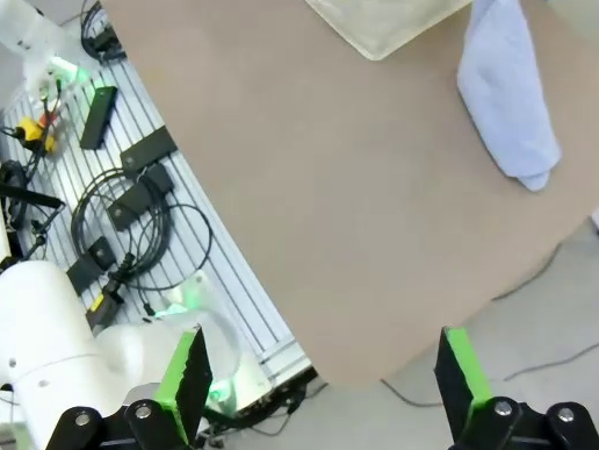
Between the surface at (57,408) and the surface at (108,91), which is nearer the lens? The surface at (57,408).
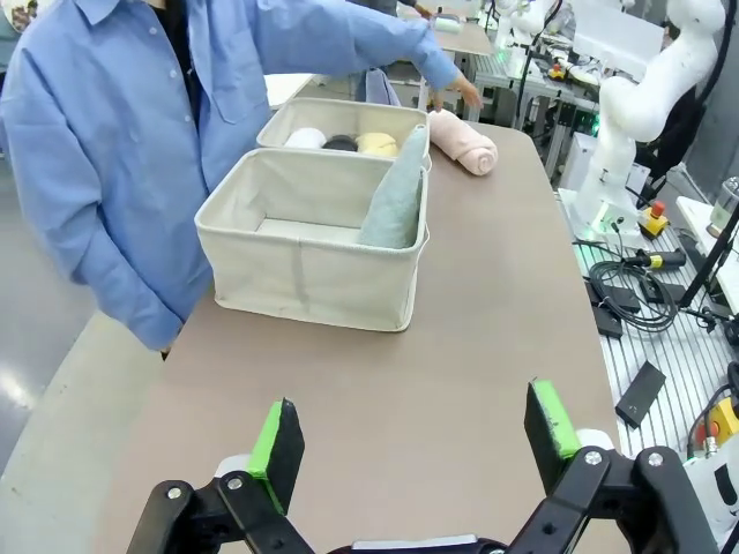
Between the surface at (575,97) and the surface at (417,121), which is nearer the lens? The surface at (417,121).
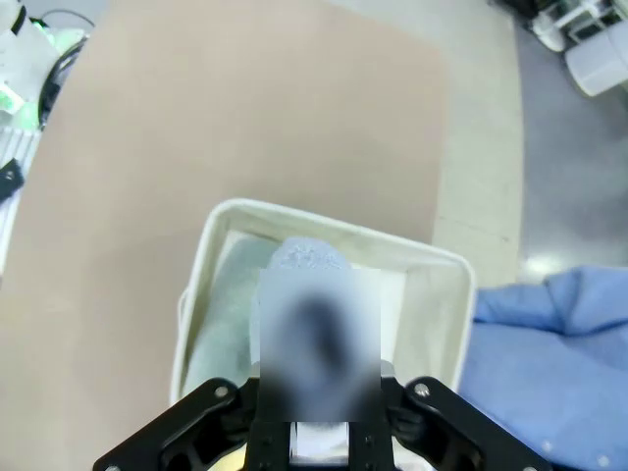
Between the surface at (448,332) and the surface at (276,363), which is nearer the lens? The surface at (276,363).
